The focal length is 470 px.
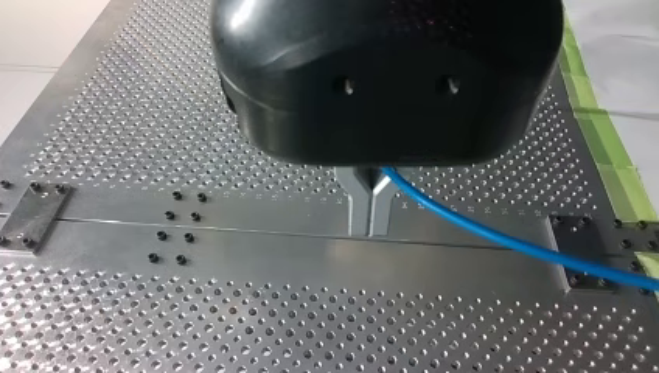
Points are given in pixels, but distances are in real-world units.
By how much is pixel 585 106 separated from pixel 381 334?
1.611 feet

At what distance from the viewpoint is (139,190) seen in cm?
58.1

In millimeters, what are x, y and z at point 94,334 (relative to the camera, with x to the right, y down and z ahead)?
(-233, 129, 458)

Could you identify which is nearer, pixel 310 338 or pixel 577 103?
pixel 310 338

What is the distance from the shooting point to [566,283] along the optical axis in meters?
0.51

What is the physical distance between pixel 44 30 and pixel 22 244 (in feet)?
1.60

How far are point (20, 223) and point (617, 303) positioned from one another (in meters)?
0.66

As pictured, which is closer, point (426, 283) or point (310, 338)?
point (310, 338)

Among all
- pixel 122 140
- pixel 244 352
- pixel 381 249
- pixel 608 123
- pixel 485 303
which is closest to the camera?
pixel 244 352

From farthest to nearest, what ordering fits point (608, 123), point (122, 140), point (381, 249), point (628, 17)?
point (628, 17), point (608, 123), point (122, 140), point (381, 249)

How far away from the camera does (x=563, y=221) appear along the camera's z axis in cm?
55.7

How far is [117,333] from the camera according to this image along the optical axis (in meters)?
0.46

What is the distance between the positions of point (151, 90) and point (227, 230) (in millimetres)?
299

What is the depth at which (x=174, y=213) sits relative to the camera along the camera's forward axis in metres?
0.56

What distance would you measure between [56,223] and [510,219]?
52.9cm

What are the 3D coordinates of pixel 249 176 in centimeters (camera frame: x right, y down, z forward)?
(-10.8, -3.2, 59.9)

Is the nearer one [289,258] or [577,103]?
[289,258]

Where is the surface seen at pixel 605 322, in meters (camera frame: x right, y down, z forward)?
(0.274, 0.123, 0.480)

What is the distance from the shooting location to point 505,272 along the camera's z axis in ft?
1.69

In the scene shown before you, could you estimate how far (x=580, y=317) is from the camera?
48.3 centimetres

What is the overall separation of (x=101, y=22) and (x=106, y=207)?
0.44m

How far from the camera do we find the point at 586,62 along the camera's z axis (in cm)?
78.6

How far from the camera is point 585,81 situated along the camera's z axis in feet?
2.45
